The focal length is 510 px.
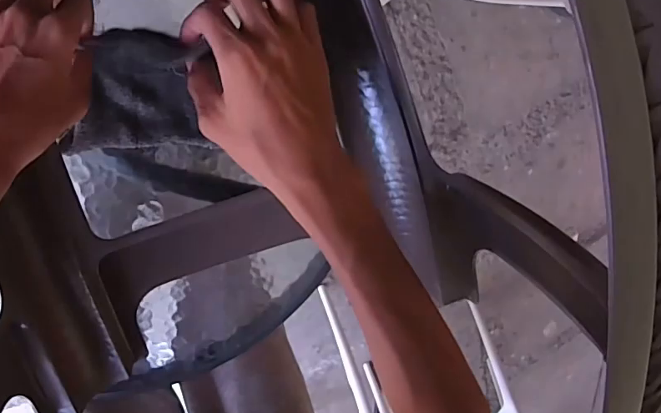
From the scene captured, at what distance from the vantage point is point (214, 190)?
41.6 cm

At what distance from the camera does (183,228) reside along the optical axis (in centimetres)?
40.9

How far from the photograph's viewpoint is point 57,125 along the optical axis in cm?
25.3

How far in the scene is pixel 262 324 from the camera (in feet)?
1.691

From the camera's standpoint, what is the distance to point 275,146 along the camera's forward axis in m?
0.299

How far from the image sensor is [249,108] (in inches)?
11.63

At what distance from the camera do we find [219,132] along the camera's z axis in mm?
312

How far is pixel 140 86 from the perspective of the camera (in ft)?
1.134

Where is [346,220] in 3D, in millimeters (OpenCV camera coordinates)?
(10, 8, 315)

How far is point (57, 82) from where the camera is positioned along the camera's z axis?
244 millimetres
